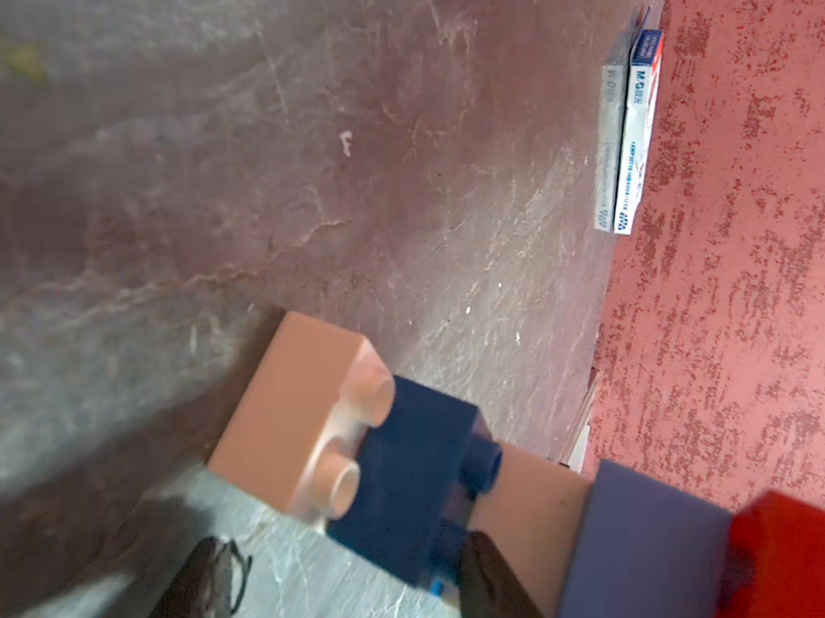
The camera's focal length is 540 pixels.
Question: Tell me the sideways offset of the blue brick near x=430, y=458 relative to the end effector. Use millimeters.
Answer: 16 to the right

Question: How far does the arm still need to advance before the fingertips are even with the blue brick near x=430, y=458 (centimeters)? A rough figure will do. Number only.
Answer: 1

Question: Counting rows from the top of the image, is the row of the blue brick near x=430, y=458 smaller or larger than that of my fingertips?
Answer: smaller

